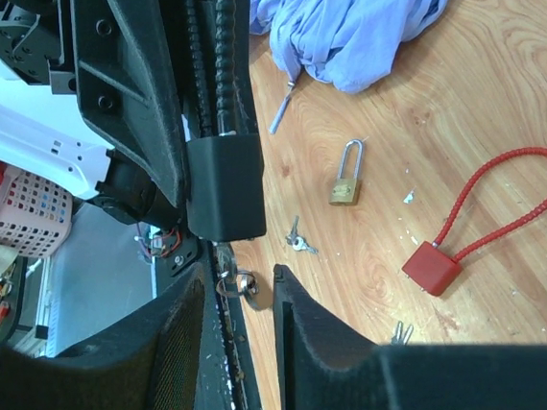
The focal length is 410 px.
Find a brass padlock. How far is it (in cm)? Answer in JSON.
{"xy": [346, 185], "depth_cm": 42.0}
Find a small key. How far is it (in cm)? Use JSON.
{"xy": [301, 246], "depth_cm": 44.7}
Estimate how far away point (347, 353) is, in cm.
7.0
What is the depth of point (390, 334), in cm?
34.6
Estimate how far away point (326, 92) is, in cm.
50.7
